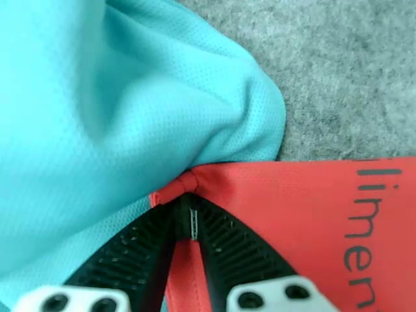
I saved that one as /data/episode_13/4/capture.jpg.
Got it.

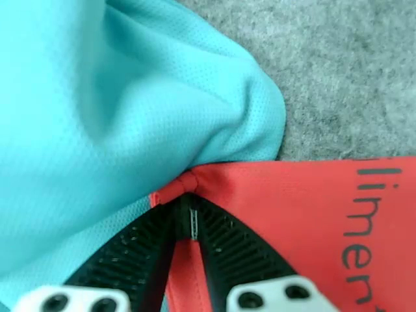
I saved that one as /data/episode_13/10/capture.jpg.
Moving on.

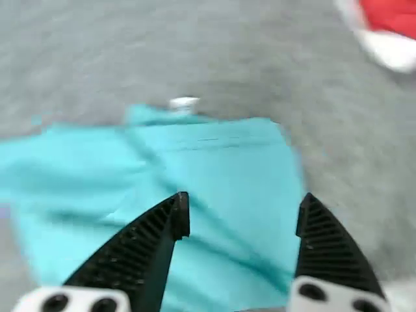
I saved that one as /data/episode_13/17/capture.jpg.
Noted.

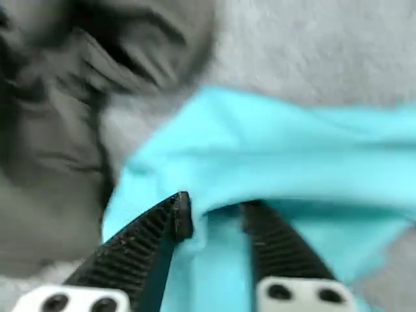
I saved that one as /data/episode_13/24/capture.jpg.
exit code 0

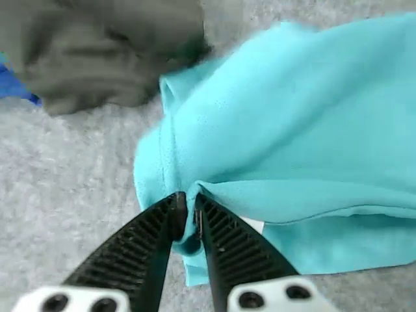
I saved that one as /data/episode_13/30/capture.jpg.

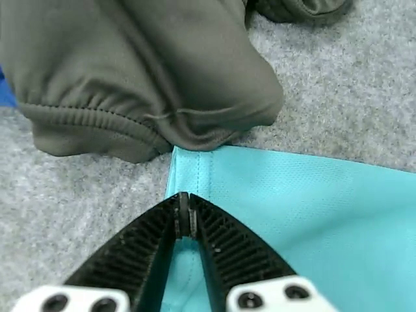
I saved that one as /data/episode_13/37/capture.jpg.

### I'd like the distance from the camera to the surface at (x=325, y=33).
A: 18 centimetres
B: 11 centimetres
A

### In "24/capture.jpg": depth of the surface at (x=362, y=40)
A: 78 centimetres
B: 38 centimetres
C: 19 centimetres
C

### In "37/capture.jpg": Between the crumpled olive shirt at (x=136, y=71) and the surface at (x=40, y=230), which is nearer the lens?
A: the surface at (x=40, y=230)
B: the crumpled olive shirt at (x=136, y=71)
B

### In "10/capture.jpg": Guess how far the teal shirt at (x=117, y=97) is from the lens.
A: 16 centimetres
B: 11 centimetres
B

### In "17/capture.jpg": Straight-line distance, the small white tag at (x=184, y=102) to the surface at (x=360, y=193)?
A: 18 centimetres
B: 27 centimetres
A

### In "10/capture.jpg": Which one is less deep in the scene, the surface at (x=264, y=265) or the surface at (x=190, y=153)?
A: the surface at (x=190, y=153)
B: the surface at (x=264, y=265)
B

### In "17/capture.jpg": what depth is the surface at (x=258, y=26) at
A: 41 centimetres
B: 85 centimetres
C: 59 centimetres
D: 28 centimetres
D

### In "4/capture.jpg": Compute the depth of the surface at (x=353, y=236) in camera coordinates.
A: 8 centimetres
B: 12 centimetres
B

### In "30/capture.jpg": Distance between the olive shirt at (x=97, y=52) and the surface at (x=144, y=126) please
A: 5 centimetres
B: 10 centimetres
A

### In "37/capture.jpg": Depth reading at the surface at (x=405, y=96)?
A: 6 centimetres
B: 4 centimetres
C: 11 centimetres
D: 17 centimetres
D

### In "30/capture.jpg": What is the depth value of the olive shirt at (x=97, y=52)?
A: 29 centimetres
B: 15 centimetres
B

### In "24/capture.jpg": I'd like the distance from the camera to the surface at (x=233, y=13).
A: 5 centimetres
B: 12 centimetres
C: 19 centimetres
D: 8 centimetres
C

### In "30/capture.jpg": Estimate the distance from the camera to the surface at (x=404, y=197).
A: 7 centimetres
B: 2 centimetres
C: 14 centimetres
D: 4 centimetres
C

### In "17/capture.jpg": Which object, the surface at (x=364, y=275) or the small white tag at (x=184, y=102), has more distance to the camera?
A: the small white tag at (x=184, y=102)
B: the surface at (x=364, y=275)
A

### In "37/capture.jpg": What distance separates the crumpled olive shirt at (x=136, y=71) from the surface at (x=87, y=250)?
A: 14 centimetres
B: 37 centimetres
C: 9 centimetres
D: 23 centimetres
C

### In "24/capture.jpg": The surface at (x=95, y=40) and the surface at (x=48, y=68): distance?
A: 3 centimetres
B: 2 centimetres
A

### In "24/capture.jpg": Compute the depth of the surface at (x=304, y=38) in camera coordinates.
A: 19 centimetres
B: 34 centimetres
A

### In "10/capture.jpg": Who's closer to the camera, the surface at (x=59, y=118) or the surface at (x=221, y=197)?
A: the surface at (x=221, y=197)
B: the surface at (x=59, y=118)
B

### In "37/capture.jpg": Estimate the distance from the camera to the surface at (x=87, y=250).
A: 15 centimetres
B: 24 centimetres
A

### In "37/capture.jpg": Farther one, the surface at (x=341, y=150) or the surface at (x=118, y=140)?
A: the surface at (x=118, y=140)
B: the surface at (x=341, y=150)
B

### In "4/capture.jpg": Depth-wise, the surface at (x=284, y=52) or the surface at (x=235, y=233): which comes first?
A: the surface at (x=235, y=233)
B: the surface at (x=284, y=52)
A

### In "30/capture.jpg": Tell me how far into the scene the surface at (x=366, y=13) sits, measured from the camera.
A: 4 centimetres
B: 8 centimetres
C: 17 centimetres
C

